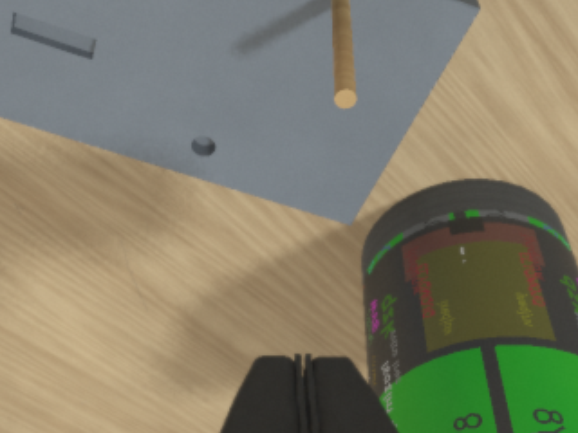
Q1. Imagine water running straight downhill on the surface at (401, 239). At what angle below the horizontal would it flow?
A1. 89 degrees

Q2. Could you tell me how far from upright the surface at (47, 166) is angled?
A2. 90 degrees

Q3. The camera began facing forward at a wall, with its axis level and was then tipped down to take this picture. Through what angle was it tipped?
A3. 50 degrees

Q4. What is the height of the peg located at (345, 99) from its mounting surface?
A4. 2 in

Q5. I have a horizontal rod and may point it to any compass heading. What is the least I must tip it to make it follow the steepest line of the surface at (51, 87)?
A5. 0 degrees

